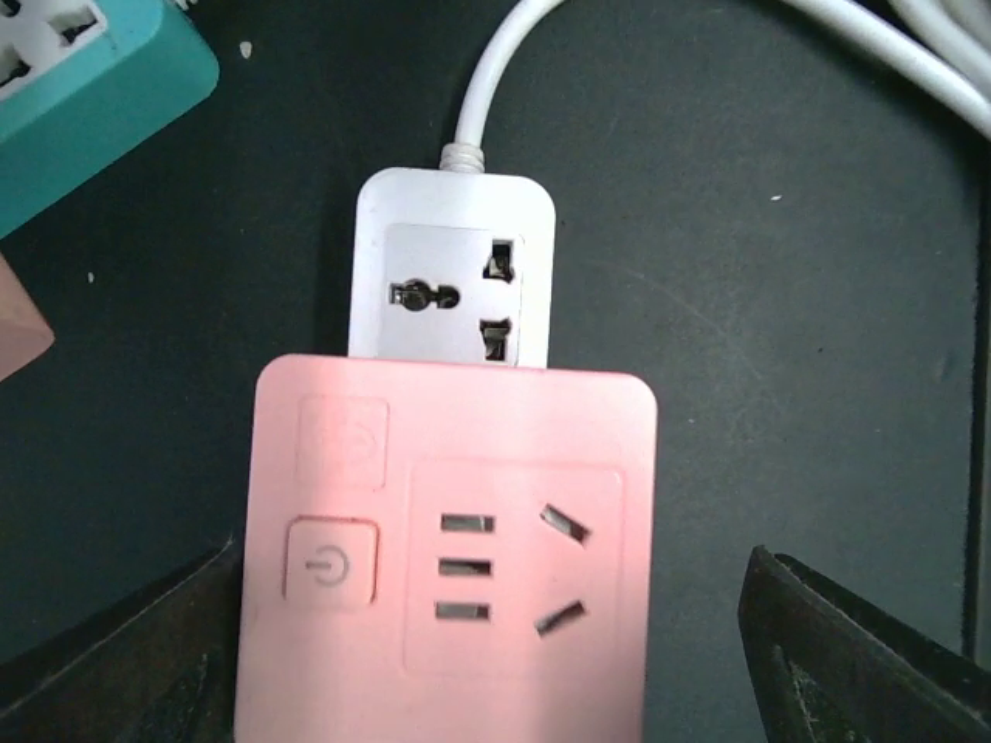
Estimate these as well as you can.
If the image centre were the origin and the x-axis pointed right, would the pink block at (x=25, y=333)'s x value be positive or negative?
negative

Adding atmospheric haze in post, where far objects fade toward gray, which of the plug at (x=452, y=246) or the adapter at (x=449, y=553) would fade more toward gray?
the plug

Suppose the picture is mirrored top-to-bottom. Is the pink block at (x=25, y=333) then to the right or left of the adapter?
left

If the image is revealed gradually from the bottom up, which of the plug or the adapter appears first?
the adapter

